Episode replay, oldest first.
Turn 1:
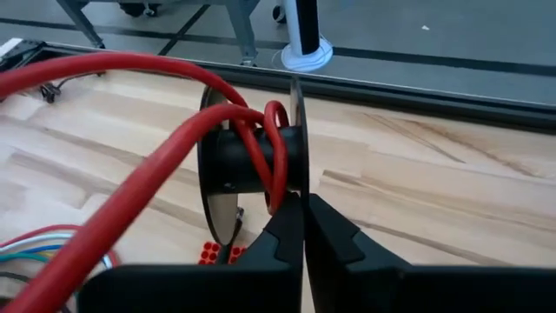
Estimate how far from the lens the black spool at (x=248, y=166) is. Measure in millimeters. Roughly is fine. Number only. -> 111
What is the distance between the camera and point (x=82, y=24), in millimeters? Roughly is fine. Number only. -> 1723
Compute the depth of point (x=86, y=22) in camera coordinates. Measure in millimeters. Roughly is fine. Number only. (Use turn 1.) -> 1742
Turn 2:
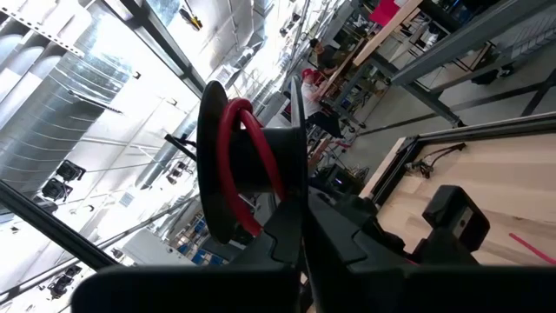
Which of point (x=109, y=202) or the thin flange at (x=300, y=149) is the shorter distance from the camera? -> thin flange at (x=300, y=149)
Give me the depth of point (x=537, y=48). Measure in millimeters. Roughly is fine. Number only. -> 1177
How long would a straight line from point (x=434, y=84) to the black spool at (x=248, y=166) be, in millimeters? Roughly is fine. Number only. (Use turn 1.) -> 1527
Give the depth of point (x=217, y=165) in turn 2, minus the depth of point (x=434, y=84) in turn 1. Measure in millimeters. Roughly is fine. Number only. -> -1259
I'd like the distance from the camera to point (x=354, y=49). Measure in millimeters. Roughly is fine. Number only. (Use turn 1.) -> 1623
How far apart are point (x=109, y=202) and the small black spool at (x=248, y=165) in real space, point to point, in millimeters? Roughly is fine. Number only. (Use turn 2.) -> 4964
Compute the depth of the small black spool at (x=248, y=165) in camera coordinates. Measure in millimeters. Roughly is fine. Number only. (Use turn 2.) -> 118
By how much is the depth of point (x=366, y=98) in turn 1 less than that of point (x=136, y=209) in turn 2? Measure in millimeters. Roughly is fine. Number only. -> 4551
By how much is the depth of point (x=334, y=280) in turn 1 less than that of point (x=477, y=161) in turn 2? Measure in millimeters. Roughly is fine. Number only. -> 441
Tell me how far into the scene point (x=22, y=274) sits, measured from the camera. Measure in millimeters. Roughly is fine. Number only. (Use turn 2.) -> 3297
